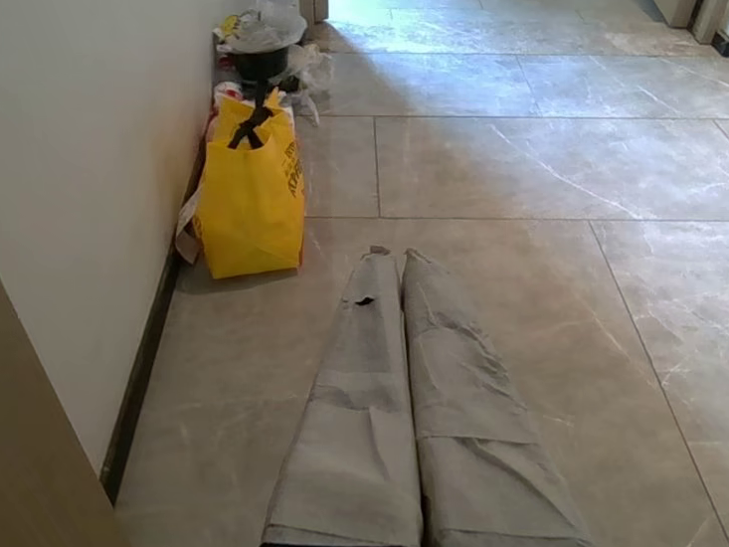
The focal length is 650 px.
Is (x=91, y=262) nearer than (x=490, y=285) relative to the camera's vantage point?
Yes

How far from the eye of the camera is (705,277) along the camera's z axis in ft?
3.821

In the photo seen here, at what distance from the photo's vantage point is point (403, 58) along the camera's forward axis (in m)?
1.840

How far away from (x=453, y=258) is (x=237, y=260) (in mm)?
393

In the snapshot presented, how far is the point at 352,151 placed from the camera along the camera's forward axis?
4.776 ft

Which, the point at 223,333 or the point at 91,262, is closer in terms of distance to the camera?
the point at 91,262

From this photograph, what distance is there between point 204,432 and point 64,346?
0.257 meters

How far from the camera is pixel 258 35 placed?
56.73 inches

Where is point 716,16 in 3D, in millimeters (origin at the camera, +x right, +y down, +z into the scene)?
(1004, -735, 1922)

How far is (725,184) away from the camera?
1395mm

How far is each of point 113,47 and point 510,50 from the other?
1.327 meters

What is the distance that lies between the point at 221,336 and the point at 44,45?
19.93 inches

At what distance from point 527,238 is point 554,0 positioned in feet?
4.384

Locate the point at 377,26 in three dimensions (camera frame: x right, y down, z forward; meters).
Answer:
(0.033, -0.756, 2.018)

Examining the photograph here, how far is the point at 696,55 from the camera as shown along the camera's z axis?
1.901 m

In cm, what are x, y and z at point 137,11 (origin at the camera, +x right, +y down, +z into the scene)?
(-33.8, -38.7, 95.4)

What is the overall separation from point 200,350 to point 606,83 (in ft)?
4.348

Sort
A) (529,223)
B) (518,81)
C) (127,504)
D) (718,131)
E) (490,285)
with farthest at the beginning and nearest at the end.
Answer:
1. (518,81)
2. (718,131)
3. (529,223)
4. (490,285)
5. (127,504)

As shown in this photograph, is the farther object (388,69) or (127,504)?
(388,69)

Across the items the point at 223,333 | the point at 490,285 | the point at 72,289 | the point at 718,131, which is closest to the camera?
the point at 72,289

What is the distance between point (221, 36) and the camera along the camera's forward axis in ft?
4.882

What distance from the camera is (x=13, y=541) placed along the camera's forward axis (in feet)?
0.851

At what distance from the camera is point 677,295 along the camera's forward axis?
1126 mm
